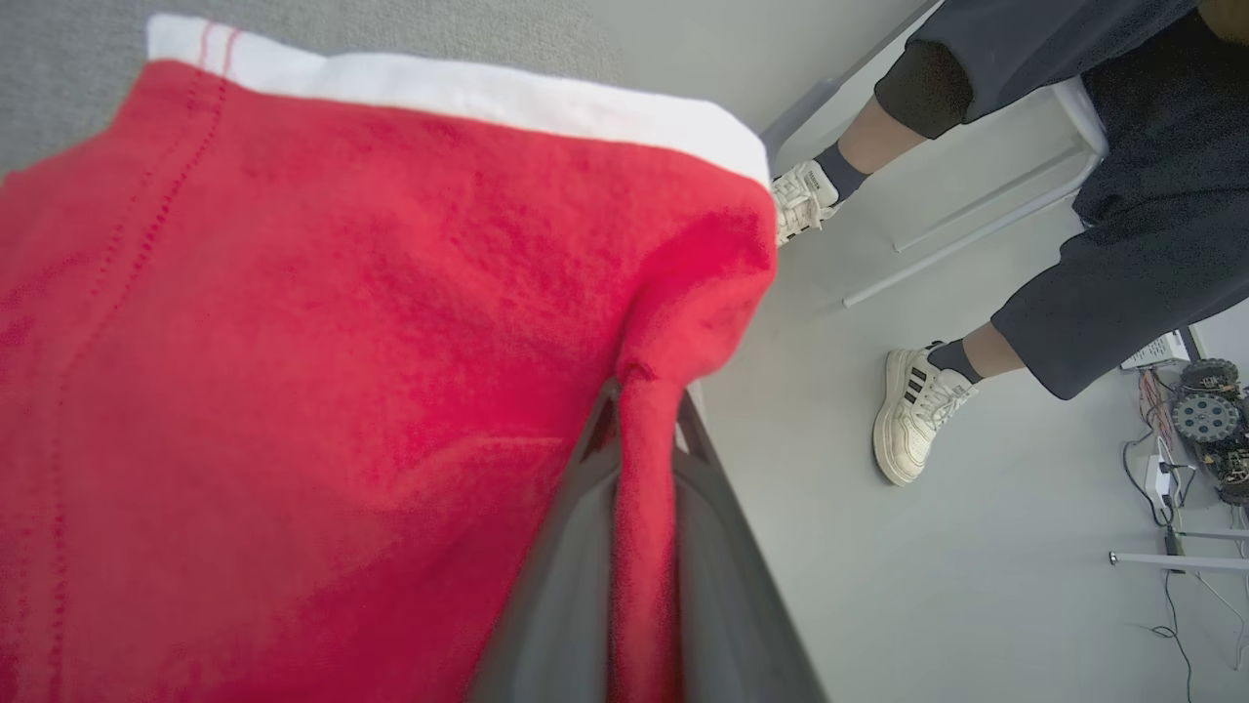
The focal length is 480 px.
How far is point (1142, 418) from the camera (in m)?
1.665
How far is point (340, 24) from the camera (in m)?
0.202
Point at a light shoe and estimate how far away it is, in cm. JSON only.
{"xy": [804, 196], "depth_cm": 73.7}
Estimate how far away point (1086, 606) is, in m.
1.150
